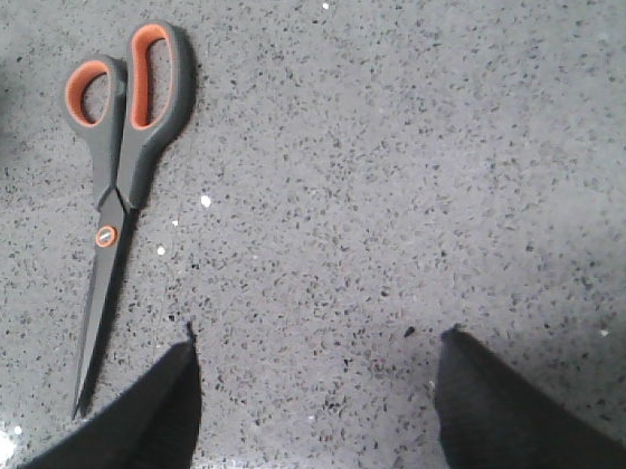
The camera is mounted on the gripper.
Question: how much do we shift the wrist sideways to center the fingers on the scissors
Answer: left by 9.5 cm

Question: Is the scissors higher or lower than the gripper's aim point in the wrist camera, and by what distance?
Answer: up by 1.5 cm

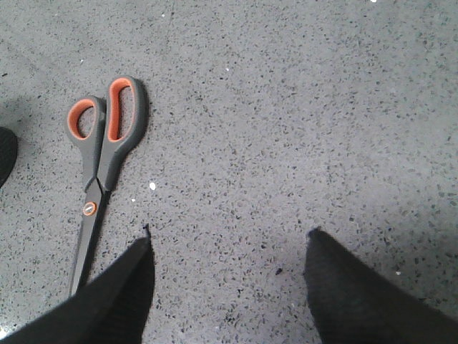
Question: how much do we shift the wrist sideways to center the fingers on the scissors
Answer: left by 10.2 cm

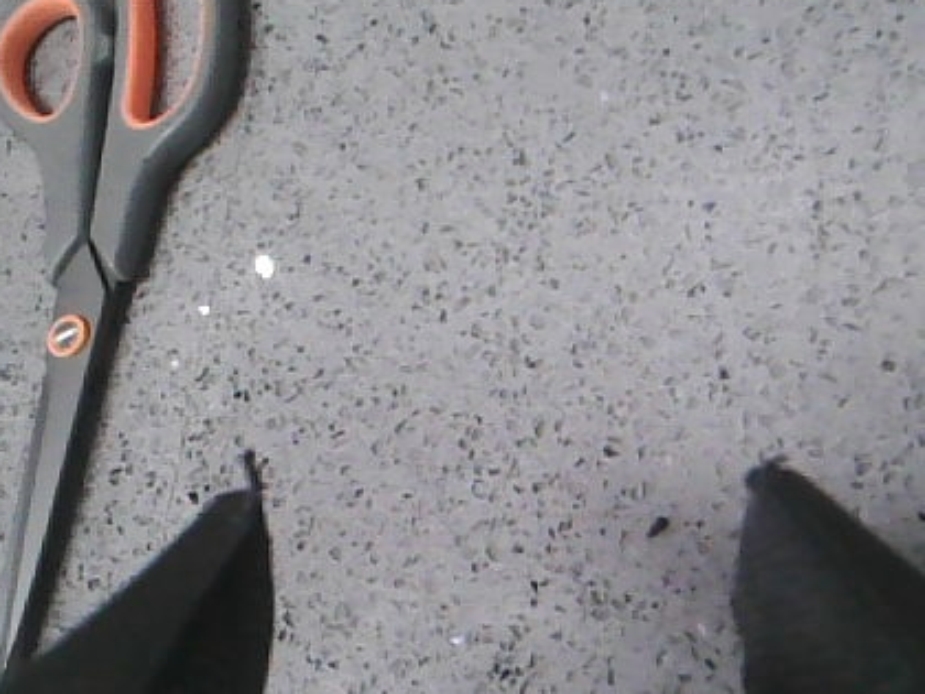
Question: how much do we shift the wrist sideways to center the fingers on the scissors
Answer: left by 10.1 cm

